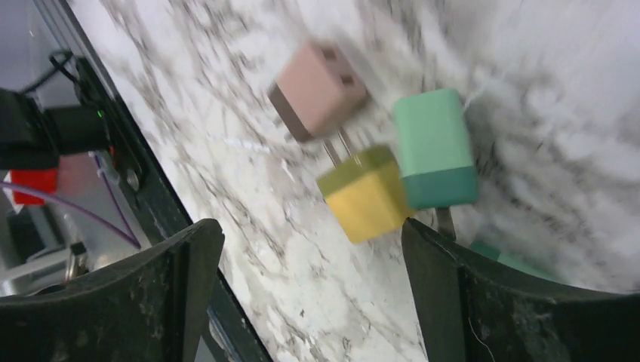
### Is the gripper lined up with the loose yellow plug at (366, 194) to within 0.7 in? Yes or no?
No.

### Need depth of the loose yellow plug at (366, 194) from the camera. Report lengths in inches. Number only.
6.7

